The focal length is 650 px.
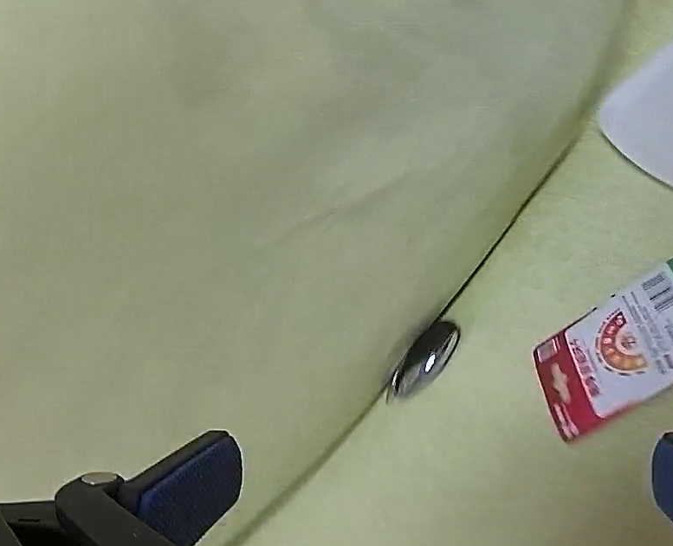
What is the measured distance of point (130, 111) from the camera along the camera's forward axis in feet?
1.19

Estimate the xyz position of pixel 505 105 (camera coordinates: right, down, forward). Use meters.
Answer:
(0.130, -0.133, 0.479)

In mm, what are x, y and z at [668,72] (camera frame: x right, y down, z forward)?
(271, -171, 465)

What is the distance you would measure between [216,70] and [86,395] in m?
0.23

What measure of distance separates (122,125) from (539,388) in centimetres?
31.2

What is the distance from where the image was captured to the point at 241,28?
37.4cm

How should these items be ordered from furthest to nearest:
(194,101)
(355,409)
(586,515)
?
(355,409)
(194,101)
(586,515)

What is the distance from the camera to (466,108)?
462mm

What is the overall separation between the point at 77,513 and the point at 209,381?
362 millimetres

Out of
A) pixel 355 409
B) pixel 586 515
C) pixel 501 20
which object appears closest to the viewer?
pixel 586 515

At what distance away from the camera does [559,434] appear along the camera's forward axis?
0.37 metres

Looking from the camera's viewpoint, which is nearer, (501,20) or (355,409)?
(501,20)

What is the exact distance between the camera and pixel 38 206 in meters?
0.35

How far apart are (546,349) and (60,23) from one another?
1.226ft

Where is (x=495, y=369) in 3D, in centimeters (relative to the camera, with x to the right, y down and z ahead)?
(11.0, 6.8, 43.5)

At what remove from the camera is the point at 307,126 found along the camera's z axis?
1.347 ft

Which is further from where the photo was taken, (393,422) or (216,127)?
(393,422)

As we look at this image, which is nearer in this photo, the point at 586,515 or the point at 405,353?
the point at 586,515

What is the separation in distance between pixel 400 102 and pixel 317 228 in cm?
10.4

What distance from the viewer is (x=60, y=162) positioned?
0.35 meters

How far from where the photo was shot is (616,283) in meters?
0.40

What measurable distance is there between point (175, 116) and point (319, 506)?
30.4 cm

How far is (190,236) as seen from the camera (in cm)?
40.0
